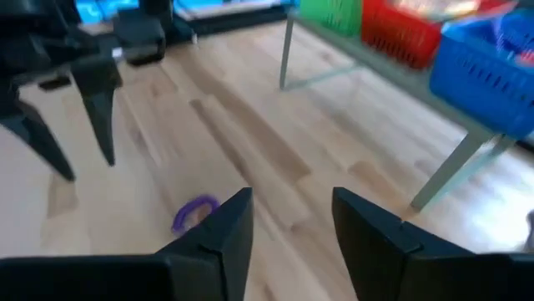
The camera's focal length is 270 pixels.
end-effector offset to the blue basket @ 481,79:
163 millimeters right; 33 millimeters up; 133 millimeters forward
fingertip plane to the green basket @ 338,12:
288 millimeters
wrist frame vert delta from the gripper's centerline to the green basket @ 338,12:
99 millimeters up
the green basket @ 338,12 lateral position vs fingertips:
73 millimeters right
